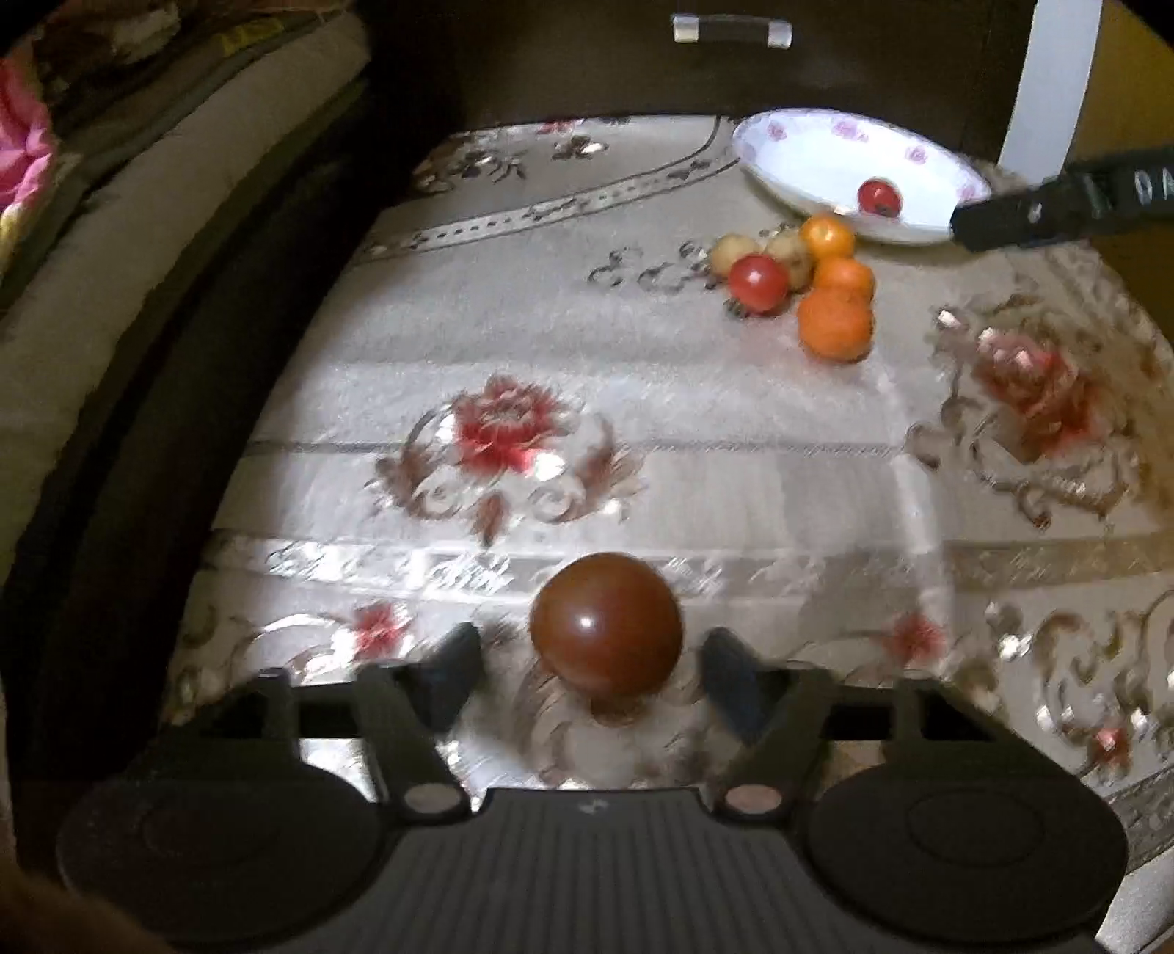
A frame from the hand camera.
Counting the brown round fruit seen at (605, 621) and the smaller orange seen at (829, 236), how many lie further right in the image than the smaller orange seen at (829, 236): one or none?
none
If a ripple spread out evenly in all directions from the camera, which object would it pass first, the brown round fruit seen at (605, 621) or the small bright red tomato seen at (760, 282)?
the brown round fruit
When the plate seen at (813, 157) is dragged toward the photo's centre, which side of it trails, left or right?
right
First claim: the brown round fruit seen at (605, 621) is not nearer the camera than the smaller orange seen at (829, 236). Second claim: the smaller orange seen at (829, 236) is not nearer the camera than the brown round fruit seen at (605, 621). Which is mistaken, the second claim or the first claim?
the first claim
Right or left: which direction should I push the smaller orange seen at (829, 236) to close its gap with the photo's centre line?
left
